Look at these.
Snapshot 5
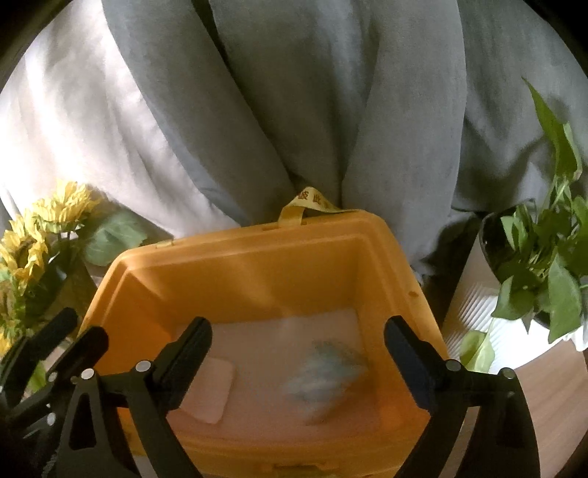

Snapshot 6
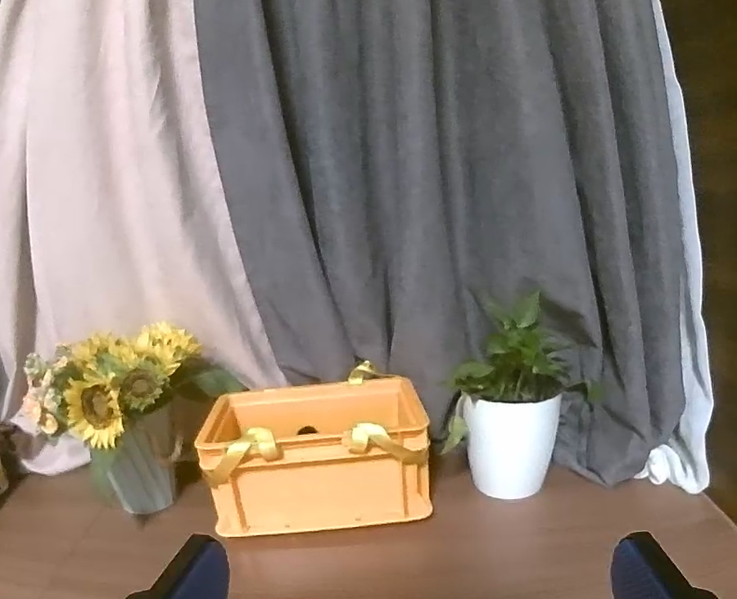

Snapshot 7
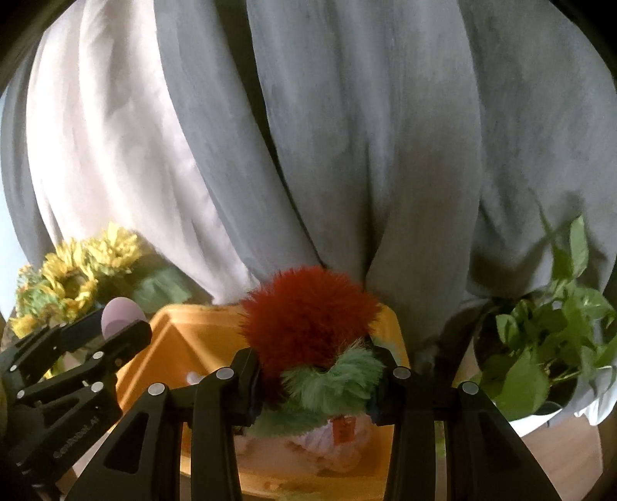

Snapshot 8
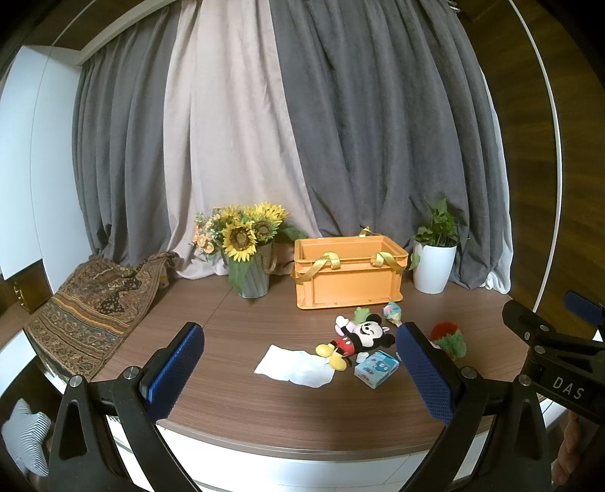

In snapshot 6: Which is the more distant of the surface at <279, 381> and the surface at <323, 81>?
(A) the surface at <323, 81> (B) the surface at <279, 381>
B
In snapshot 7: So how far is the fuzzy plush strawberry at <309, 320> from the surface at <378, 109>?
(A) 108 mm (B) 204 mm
B
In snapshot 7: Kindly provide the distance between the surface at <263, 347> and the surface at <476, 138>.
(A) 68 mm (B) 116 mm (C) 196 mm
C
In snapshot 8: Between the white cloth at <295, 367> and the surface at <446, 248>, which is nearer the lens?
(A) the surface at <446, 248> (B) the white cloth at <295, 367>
B
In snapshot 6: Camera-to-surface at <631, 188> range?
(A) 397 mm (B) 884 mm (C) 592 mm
C
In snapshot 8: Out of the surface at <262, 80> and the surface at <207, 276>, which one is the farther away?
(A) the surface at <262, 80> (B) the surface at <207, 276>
B
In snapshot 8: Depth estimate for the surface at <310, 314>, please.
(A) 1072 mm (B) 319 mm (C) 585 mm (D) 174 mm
C
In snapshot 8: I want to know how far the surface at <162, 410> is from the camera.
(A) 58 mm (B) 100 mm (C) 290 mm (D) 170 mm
A
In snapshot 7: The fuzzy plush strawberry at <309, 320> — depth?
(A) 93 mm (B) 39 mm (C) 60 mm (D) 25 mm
A
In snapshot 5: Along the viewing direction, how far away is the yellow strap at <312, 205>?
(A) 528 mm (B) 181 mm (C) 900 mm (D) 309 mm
B
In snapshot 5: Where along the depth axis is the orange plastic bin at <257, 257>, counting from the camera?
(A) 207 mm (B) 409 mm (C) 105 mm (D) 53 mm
A
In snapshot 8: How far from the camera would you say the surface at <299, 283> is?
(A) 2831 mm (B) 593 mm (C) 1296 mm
B
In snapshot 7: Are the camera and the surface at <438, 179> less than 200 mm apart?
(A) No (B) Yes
B
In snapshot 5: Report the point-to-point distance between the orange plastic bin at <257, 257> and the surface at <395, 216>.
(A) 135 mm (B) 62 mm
A
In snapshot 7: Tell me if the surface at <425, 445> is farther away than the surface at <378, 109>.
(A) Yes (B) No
B
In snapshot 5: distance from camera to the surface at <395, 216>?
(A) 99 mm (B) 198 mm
B
